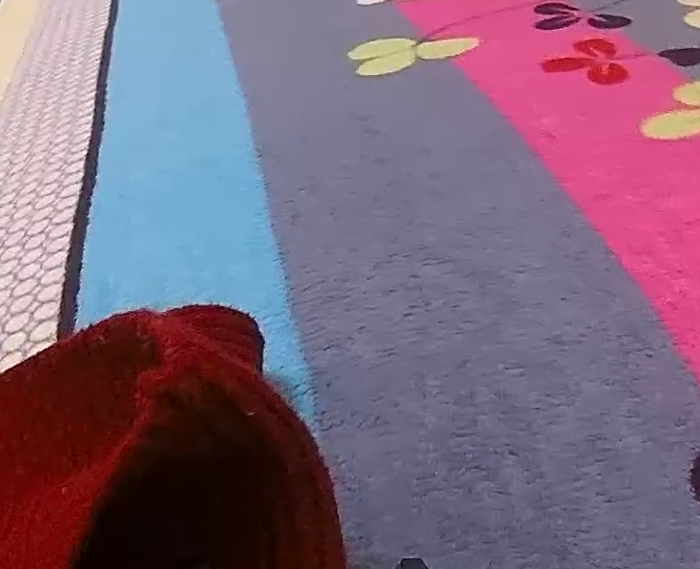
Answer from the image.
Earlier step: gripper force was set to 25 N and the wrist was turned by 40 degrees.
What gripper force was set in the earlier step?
25 N
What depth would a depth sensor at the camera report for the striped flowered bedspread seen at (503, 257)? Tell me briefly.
I'd say 11 inches.
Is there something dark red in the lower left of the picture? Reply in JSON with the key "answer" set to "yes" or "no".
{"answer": "yes"}
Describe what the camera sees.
A soft fabric with wide blue, grey and pink stripes fills most of the view, with flower or leaf shapes near the top right. A dark red, fuzzy item with a shadowed hollow is at the bottom left. Along the left edge is a pale strip with a honeycomb-like pattern and a dark border.
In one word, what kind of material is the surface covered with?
Fabric
